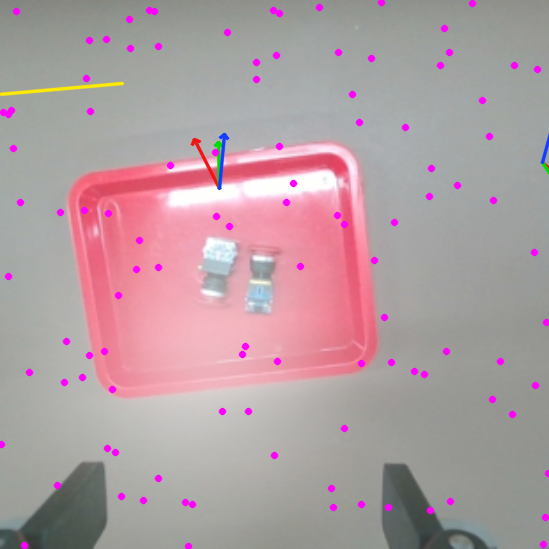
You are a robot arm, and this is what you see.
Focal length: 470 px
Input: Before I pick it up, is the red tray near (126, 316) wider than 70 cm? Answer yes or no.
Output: no
